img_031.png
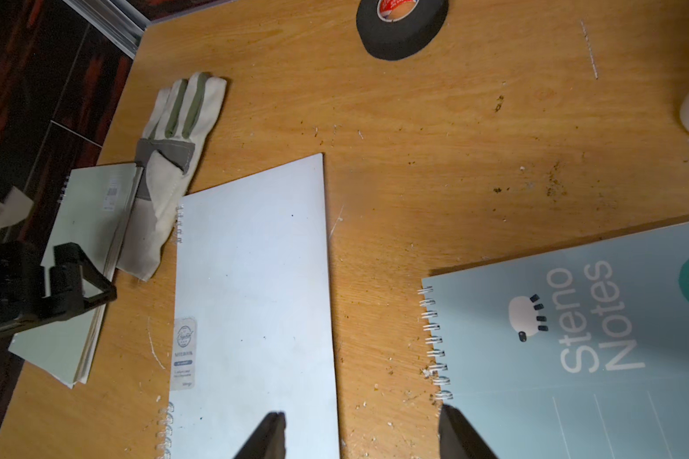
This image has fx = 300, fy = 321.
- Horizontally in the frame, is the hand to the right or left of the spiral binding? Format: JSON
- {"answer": "right"}
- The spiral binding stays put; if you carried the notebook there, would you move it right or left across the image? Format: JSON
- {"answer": "left"}
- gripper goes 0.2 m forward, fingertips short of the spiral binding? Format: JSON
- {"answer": false}
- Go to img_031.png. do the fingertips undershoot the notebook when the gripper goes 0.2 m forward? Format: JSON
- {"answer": false}
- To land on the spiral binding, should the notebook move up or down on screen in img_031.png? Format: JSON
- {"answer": "down"}
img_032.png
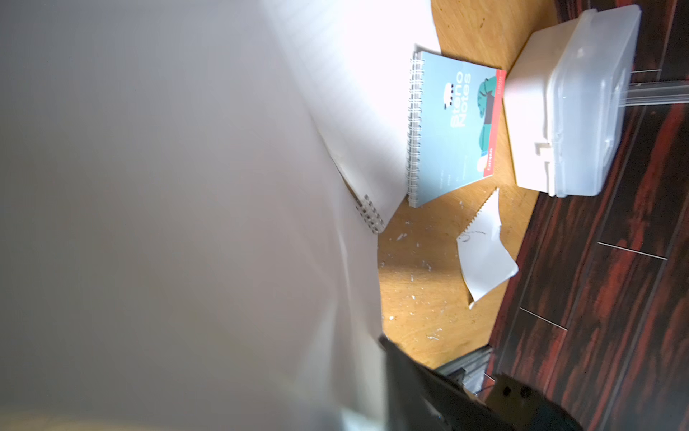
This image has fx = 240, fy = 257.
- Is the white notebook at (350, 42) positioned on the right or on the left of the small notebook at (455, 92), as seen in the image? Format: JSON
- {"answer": "left"}
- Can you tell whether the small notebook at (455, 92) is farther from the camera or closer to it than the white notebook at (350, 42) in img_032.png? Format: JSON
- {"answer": "farther"}
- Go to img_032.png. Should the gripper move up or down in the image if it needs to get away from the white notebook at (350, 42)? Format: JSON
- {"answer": "down"}
